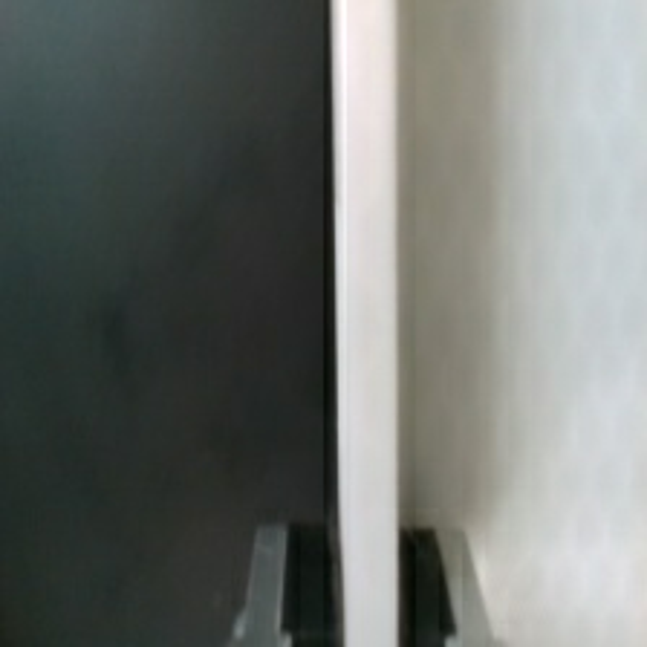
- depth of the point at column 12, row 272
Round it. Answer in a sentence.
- The z-distance from the camera to the point at column 12, row 272 is 12 cm.
